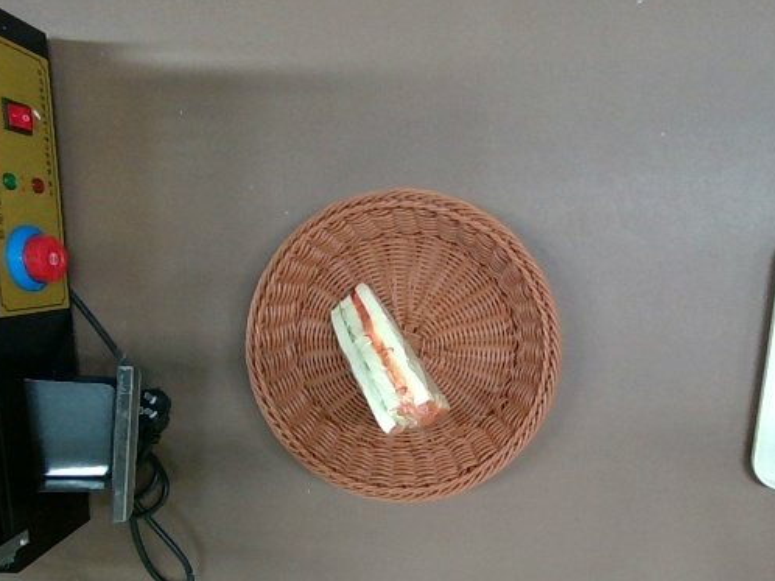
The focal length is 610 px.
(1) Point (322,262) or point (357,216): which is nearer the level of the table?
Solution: Point (322,262).
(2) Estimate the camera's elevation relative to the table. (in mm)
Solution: About 610 mm.
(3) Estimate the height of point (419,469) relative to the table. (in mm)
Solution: About 28 mm.
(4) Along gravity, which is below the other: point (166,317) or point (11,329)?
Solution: Point (166,317).
